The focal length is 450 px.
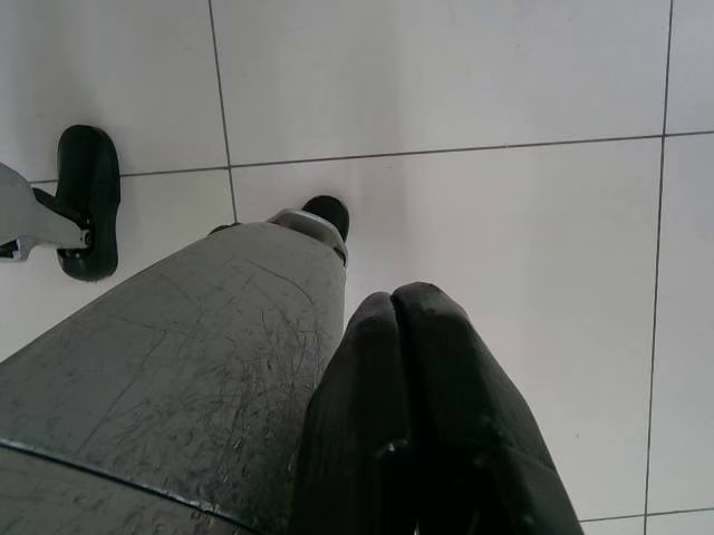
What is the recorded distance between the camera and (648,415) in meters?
0.664

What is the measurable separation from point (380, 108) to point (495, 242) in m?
0.230

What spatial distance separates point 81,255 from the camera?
1.869 feet

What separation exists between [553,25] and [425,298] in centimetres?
60.5

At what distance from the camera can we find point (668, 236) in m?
0.613

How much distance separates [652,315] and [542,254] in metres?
0.189

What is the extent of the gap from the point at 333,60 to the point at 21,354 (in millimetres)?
536

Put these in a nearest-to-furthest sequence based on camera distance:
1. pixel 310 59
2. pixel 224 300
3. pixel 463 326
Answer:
1. pixel 463 326
2. pixel 224 300
3. pixel 310 59

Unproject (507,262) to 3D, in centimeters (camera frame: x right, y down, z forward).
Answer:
(20.0, 0.1, 60.9)

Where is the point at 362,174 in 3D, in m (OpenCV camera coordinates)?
(0.005, -0.112, 0.580)

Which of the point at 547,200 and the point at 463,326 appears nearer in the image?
the point at 463,326

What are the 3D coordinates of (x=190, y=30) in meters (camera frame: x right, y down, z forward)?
(-0.202, -0.279, 0.544)

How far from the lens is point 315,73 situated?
0.554m

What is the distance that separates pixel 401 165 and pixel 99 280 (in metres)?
0.430

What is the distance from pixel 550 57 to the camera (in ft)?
1.843

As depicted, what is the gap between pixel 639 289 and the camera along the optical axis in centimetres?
63.2

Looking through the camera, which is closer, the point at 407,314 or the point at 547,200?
the point at 407,314

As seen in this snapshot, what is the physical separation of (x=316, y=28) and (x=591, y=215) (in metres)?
0.429

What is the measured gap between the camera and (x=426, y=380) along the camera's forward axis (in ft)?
0.218

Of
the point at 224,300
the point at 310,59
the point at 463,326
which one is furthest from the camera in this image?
the point at 310,59

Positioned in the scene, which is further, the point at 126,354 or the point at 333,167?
the point at 333,167

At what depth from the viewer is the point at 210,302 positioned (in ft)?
0.340

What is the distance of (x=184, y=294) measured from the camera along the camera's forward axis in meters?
0.106
